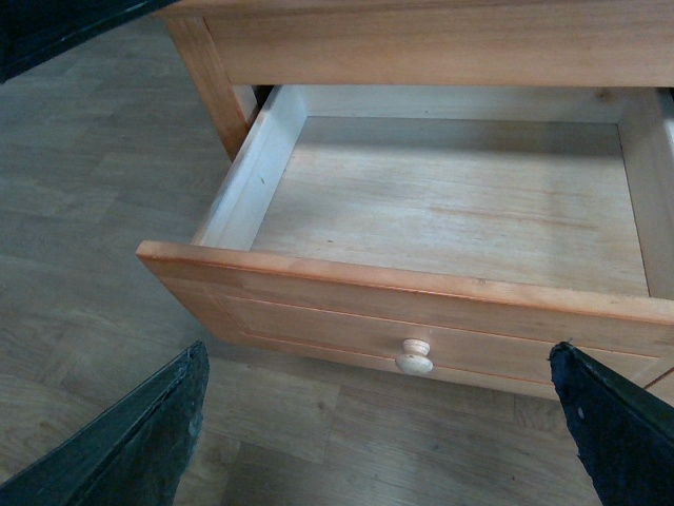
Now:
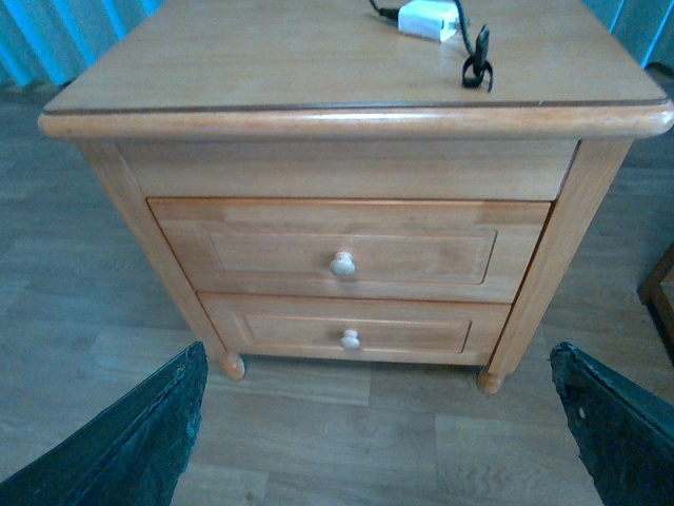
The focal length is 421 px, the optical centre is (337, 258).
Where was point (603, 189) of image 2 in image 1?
out of view
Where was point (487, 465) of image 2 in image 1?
hidden
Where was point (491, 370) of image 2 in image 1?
hidden
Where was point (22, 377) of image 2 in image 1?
[115, 280]
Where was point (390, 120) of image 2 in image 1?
out of view
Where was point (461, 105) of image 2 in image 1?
out of view
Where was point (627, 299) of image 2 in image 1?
out of view
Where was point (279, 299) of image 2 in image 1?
hidden
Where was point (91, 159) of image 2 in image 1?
[178, 39]
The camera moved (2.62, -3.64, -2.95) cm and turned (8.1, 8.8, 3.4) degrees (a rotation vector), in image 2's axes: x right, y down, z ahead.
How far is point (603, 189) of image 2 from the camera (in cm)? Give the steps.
Same point in image 1: out of view, so can't triangulate
Depth by eye ≈ 35.1 cm
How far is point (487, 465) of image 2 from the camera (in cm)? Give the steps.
Same point in image 1: hidden, so can't triangulate
Depth by eye ≈ 60.9 cm
